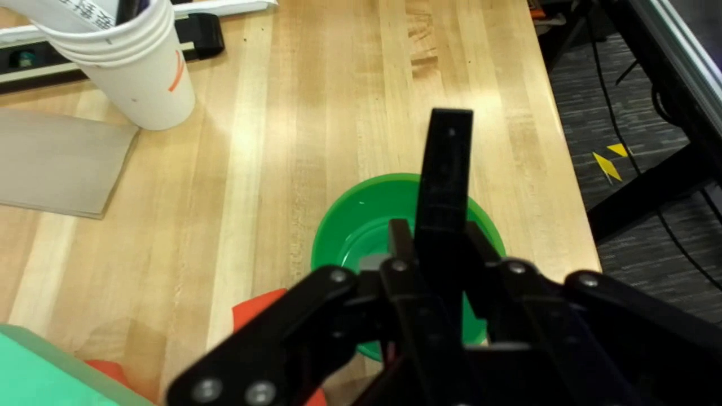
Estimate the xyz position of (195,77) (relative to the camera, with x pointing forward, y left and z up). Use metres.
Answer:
(0.375, 0.150, 0.114)

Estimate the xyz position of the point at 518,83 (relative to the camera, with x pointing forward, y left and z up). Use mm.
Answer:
(388, -147, 112)

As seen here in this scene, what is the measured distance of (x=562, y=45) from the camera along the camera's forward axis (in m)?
1.443

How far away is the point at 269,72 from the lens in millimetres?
380

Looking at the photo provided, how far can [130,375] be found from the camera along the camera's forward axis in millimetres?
272

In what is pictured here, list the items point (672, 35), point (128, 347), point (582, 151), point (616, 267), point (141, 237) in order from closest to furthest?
point (128, 347)
point (141, 237)
point (672, 35)
point (616, 267)
point (582, 151)

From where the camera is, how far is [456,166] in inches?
6.09

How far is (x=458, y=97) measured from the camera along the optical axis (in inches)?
14.85

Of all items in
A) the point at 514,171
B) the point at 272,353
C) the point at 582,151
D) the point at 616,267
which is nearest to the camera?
the point at 272,353

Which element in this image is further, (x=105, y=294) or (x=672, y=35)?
(x=672, y=35)

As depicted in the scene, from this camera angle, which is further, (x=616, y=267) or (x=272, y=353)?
(x=616, y=267)

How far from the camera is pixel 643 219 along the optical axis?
30.85 inches

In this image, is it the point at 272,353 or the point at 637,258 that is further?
the point at 637,258

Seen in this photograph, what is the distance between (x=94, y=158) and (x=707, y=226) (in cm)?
182.5

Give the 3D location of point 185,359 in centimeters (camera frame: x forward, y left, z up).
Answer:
(27.7, 11.7, -10.5)

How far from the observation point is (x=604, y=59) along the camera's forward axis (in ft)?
5.899

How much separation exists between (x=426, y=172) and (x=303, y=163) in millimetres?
202

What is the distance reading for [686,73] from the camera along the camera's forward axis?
524 millimetres

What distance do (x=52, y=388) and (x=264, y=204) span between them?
170mm

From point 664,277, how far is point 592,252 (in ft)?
4.456

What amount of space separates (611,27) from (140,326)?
2061 millimetres

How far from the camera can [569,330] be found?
91mm

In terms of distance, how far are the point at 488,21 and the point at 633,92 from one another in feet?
5.546
